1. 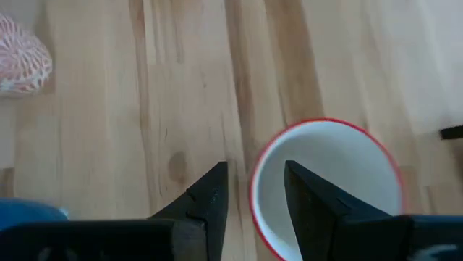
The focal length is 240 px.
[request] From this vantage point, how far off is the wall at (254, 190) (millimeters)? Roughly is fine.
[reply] Approx. 123 mm.
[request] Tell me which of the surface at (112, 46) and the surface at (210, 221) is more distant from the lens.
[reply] The surface at (112, 46).
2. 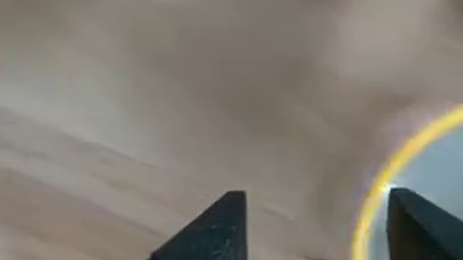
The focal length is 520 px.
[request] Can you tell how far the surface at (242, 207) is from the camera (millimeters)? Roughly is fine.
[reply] Approx. 96 mm.
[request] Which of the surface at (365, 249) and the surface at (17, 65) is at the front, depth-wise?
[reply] The surface at (365, 249).
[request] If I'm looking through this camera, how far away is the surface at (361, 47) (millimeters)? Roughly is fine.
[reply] Approx. 230 mm.
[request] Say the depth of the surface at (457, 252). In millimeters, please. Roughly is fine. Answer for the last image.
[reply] Approx. 74 mm.
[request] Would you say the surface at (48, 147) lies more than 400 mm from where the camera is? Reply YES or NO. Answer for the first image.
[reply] NO.
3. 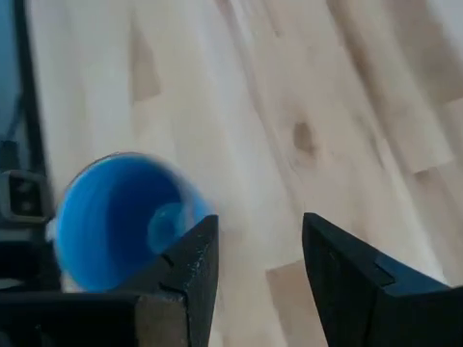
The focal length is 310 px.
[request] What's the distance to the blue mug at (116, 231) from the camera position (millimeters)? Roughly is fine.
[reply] Approx. 234 mm.
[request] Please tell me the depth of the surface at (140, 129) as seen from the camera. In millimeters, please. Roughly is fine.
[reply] Approx. 310 mm.
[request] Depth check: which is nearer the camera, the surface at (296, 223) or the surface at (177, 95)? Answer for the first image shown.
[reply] The surface at (296, 223).
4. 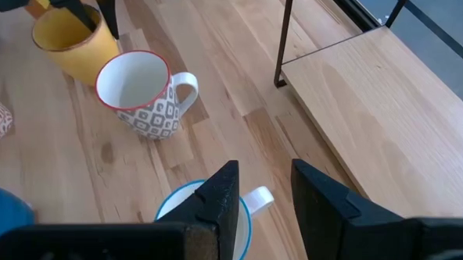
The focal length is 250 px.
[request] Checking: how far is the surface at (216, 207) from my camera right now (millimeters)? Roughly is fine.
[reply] Approx. 65 mm.
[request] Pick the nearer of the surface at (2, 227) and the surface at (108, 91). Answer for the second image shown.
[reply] The surface at (108, 91).
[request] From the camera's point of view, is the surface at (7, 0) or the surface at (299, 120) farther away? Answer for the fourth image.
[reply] The surface at (299, 120).
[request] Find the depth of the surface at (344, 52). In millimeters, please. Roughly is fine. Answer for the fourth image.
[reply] Approx. 370 mm.
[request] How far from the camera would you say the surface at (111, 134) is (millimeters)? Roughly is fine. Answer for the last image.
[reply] Approx. 379 mm.
